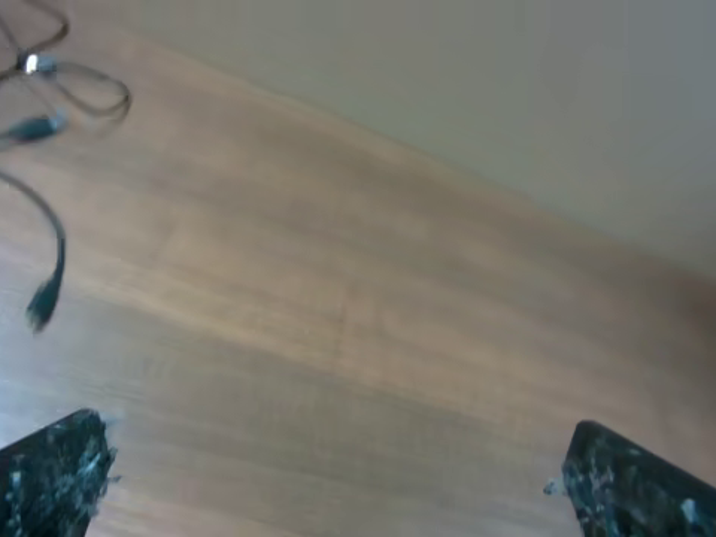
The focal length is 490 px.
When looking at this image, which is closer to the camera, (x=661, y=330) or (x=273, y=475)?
(x=273, y=475)

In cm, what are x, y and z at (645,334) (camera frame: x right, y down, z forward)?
(35.8, 8.3, 60.9)

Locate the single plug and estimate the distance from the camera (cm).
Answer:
(42, 305), 32.2 cm

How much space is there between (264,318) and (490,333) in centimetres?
23.3

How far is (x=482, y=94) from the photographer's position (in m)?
0.614

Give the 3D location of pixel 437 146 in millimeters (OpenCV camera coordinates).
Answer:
(109, -167, 669)

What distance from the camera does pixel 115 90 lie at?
0.496 metres

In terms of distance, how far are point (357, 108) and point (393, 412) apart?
41.5 centimetres

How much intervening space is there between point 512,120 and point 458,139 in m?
0.072

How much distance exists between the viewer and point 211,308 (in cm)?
37.6

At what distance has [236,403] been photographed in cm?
33.4

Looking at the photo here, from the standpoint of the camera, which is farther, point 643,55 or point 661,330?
point 661,330

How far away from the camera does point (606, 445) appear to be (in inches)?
3.33

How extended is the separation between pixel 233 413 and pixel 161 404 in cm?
4.7

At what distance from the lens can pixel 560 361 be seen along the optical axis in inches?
19.96

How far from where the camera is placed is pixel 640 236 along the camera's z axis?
2.458 feet

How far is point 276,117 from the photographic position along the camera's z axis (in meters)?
0.587

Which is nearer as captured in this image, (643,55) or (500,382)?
(500,382)
